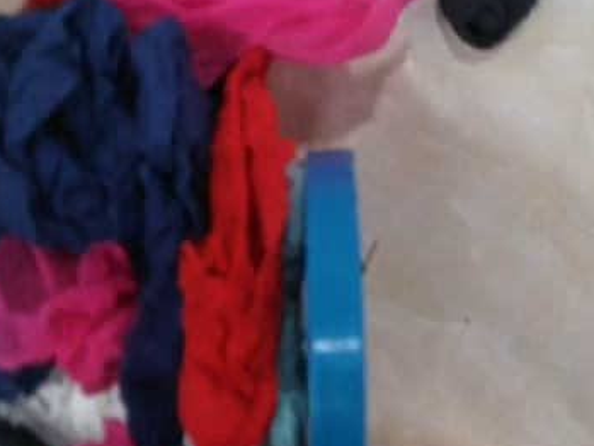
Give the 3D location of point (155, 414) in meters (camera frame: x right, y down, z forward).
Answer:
(-0.026, 0.036, 0.159)

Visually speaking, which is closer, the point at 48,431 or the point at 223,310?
the point at 223,310

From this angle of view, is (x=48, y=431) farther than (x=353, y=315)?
Yes

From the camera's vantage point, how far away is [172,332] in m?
0.157

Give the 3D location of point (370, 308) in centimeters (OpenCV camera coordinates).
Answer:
(1.8, 2.1, 21.6)

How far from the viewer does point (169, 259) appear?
155 mm

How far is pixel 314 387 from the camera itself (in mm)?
114

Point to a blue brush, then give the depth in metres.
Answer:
(332, 407), 0.113 metres

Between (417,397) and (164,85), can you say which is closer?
(164,85)

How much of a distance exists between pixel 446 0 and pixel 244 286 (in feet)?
0.371

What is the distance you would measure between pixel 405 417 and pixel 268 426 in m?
0.070

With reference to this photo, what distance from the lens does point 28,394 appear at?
0.555 ft

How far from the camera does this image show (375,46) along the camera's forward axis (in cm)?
18.2

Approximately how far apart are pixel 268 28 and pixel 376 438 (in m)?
0.105

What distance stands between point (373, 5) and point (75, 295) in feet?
0.273

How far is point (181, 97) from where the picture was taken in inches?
5.96

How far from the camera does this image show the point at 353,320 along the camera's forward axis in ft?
0.378

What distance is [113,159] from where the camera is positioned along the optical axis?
0.155 meters
